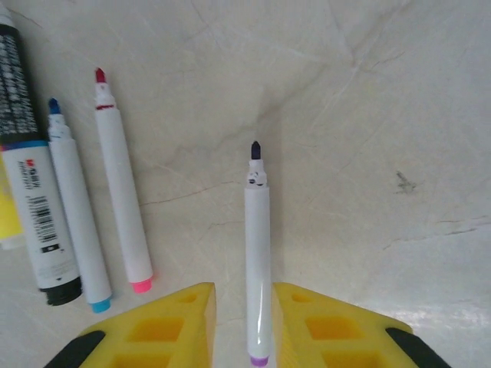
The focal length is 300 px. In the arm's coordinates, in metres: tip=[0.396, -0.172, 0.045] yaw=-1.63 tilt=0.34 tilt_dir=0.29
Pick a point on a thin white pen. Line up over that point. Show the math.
Thin white pen: at (257, 260)
Going straight down, the gripper lands at: (250, 267)
Offset right in the picture ≈ 0.002 m
Offset up in the picture ≈ 0.003 m
Picture right, in the arm's axes = (cos(yaw), sin(yaw)) = (cos(-1.63), sin(-1.63)) = (-0.059, -0.998)
Picture up, in the arm's axes = (-sin(yaw), cos(yaw)) = (0.998, -0.059)
Move = offset right × picture right + offset up × picture up = 0.002 × (-0.059, -0.998) + 0.003 × (0.998, -0.059) = (0.003, -0.002) m
Goal = tip + move = (0.396, -0.172) + (0.003, -0.002) = (0.399, -0.174) m
Length of the move = √(0.003² + (-0.002)²) = 0.004 m
Lined up already (within 0.02 m)? 0.004 < 0.02, so yes
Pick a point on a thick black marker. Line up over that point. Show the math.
Thick black marker: at (31, 184)
Going straight down, the gripper lands at: (250, 267)
Offset right in the picture ≈ -0.083 m
Offset up in the picture ≈ 0.033 m
Picture right, in the arm's axes = (cos(yaw), sin(yaw)) = (cos(-1.63), sin(-1.63)) = (-0.059, -0.998)
Picture up, in the arm's axes = (-sin(yaw), cos(yaw)) = (0.998, -0.059)
Move = offset right × picture right + offset up × picture up = -0.083 × (-0.059, -0.998) + 0.033 × (0.998, -0.059) = (0.038, 0.081) m
Goal = tip + move = (0.396, -0.172) + (0.038, 0.081) = (0.434, -0.091) m
Length of the move = √(0.038² + 0.081²) = 0.089 m
Lined up already (within 0.02 m)? 0.089 ≥ 0.02, so no
